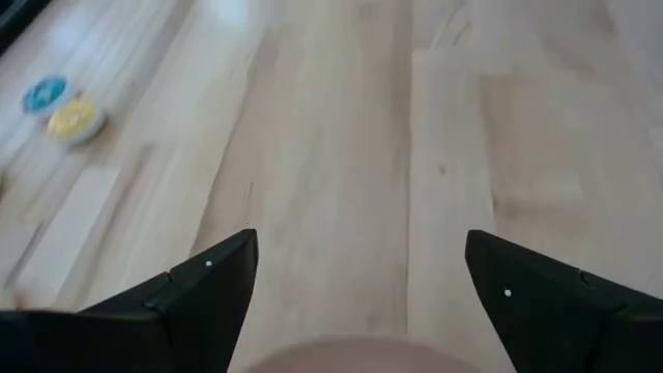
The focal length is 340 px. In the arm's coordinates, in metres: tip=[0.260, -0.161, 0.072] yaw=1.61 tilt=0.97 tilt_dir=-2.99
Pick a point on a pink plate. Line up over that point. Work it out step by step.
Pink plate: pixel (342, 355)
Spot straight below the gripper: (380, 311)
Offset right in the image ≈ -0.020 m
Offset up in the image ≈ -0.020 m
Image right, in the arm's axes = (cos(yaw), sin(yaw)) = (cos(1.61), sin(1.61)) = (-0.039, 0.999)
Image up, in the arm's axes = (-sin(yaw), cos(yaw)) = (-0.999, -0.039)
Move = offset right · image right + offset up · image up = -0.020 · (-0.039, 0.999) + (-0.020) · (-0.999, -0.039) = (0.021, -0.019) m
Target = tip + move = (0.260, -0.161) + (0.021, -0.019) = (0.281, -0.180) m
Length of the move = √(0.021² + (-0.019)²) = 0.028 m
Lined up to begin with (within 0.02 m)? 0.028 ≥ 0.02, so no
